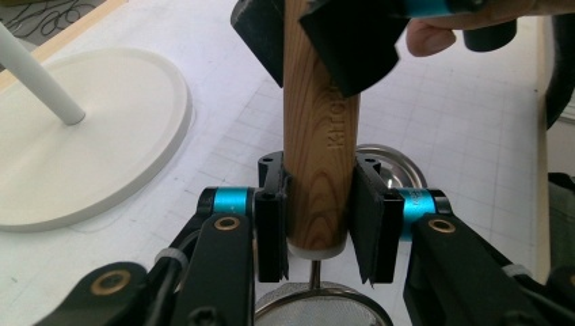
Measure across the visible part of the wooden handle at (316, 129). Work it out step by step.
True span ≈ 2.0 cm
Edge pixels: (285, 129), (355, 129)
Span in pixels = 355 - 285 = 70 px
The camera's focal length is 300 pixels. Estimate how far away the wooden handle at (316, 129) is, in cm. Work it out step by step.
Depth = focal length × true span / span in pixels = 300 × 2.0 / 70 = 8.6 cm
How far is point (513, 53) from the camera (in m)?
0.299
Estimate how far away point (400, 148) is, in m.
0.240
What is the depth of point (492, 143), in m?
0.238
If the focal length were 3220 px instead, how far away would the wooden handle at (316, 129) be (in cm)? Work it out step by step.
Depth = focal length × true span / span in pixels = 3220 × 2.0 / 70 = 92.0 cm
